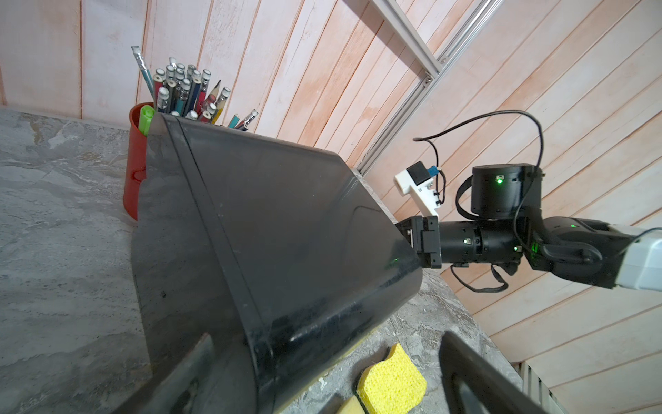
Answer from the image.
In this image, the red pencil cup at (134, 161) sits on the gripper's left.
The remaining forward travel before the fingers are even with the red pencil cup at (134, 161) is 175 mm.
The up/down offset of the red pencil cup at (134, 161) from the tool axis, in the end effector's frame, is 24 mm up.
